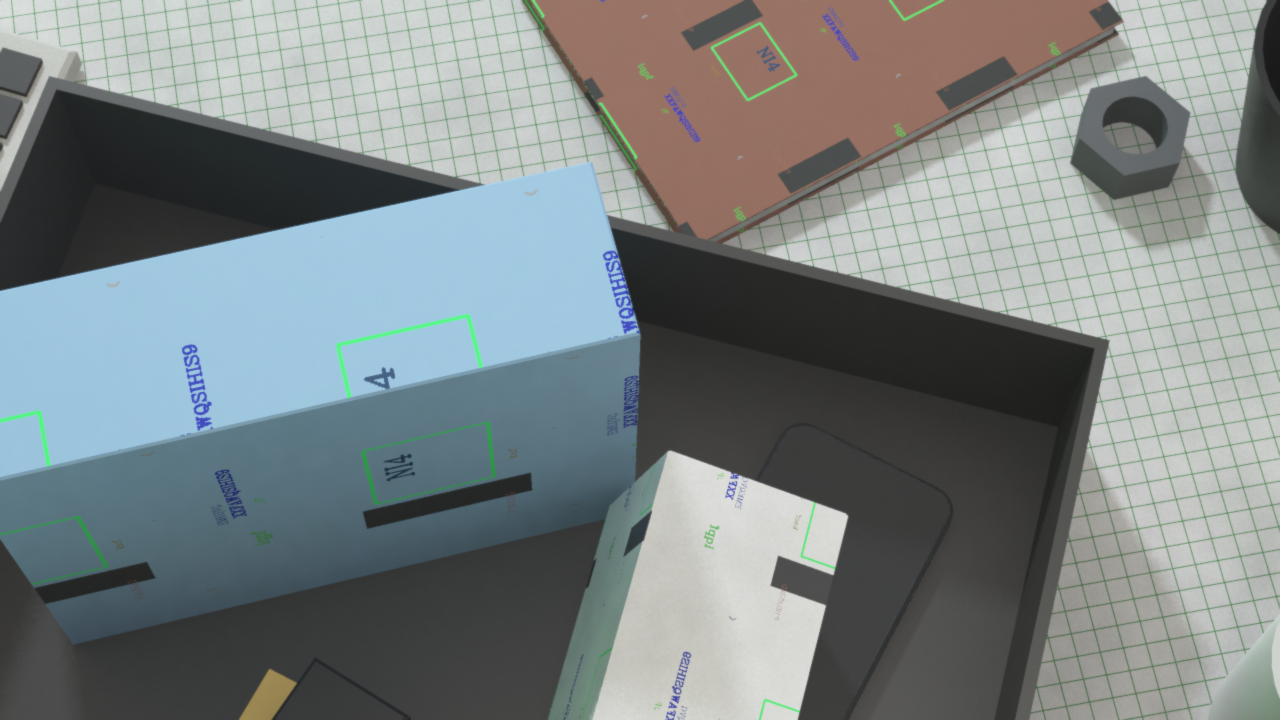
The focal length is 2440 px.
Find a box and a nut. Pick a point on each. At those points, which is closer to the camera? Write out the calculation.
Box: at (316, 403), depth ≈ 71.8 cm
Nut: at (1140, 112), depth ≈ 93.4 cm
Compare the depths: 71.8 < 93.4
Closer: box
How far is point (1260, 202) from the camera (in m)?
0.916
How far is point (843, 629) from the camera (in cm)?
85.0
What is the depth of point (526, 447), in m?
0.789
